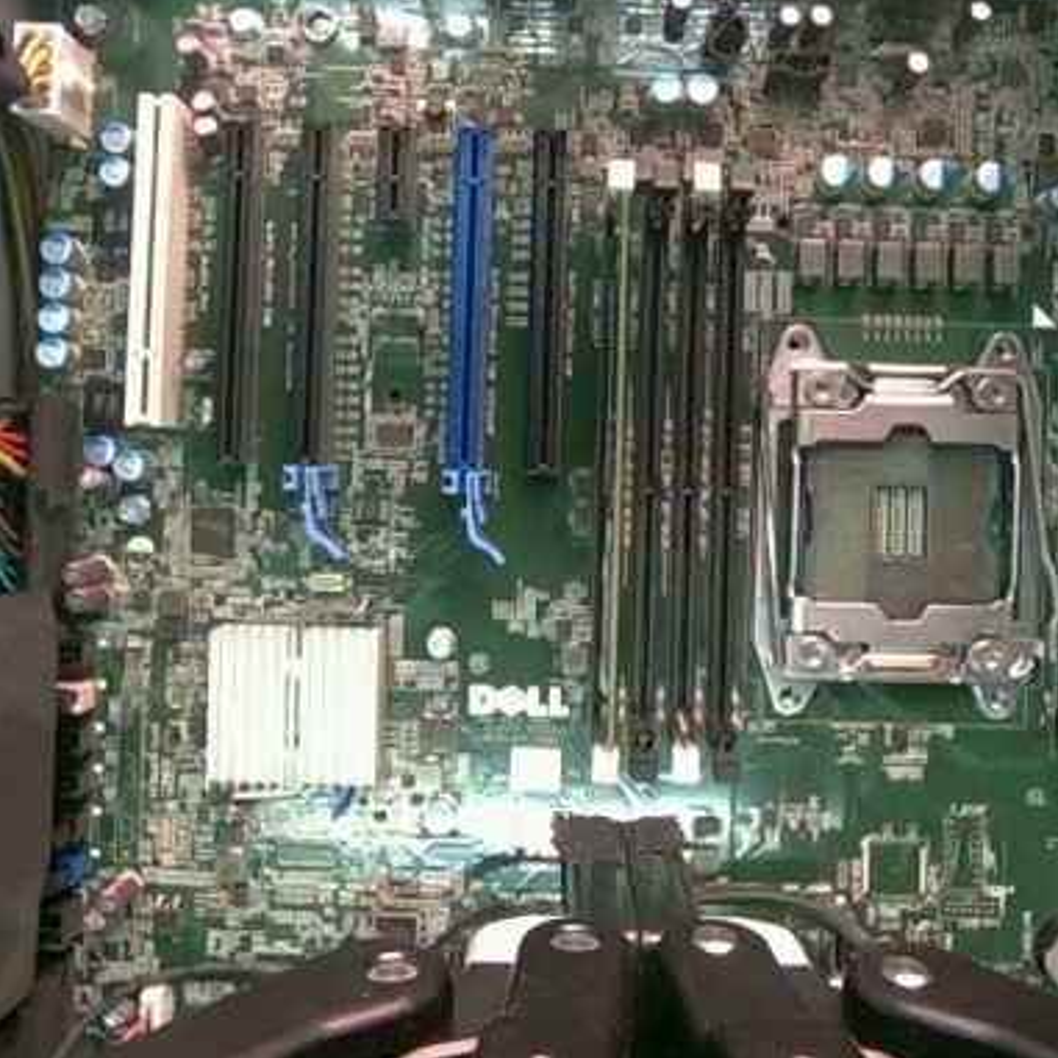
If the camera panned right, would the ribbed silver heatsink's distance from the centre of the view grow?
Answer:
Yes
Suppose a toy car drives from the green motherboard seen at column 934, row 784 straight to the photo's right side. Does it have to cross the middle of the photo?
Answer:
No
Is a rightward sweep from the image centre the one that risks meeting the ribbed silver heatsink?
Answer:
No
